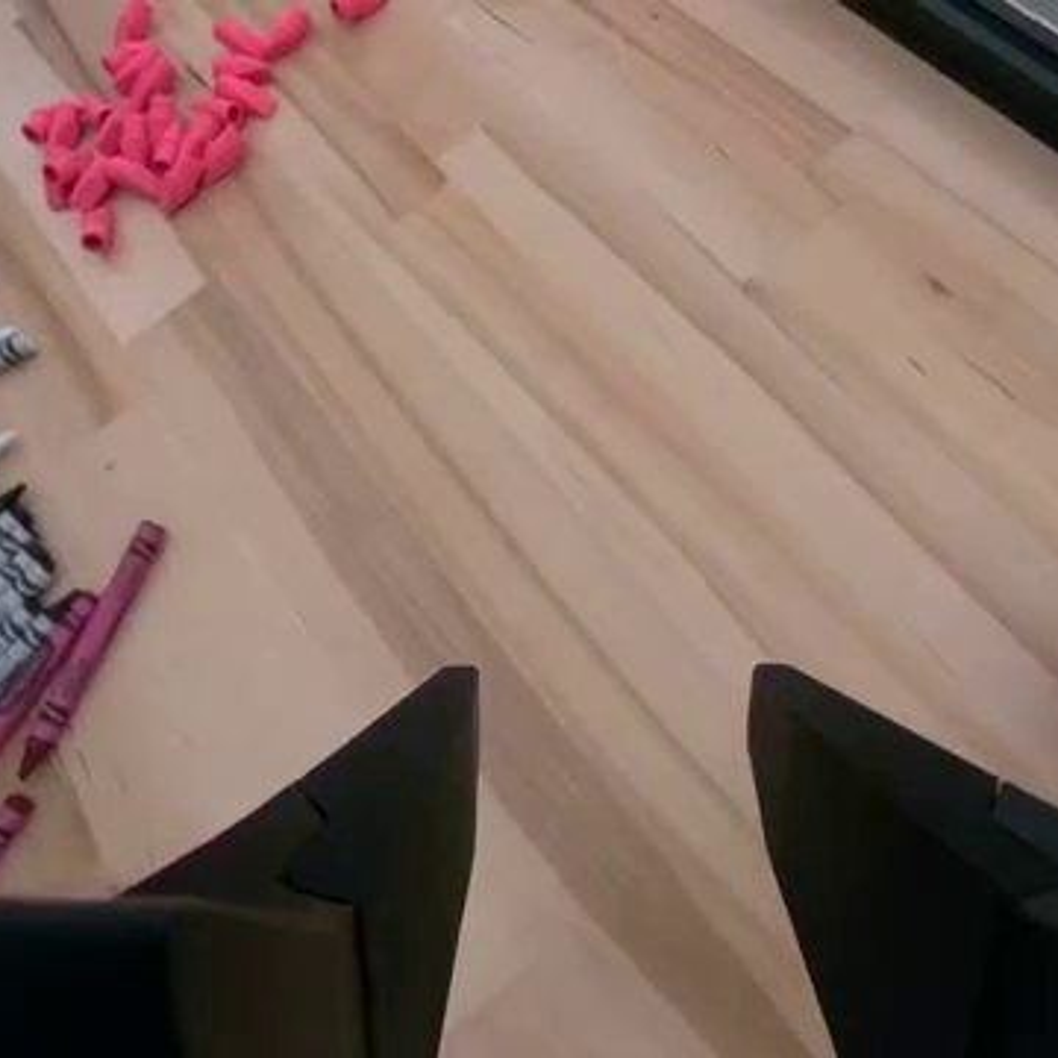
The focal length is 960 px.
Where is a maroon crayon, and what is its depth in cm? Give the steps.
Location: (74, 677)
Edge pixels: (20, 776), (155, 525)
Apparent size = sqrt((155 - 20)^2 + (776 - 525)^2) = 285 px
Physical size ≈ 9.1 cm
Distance = focal length * physical size / apparent size = 960 * 9.1 / 285 = 30.7 cm
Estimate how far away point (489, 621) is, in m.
0.30
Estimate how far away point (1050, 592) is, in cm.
26.9
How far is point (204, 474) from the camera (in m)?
0.34
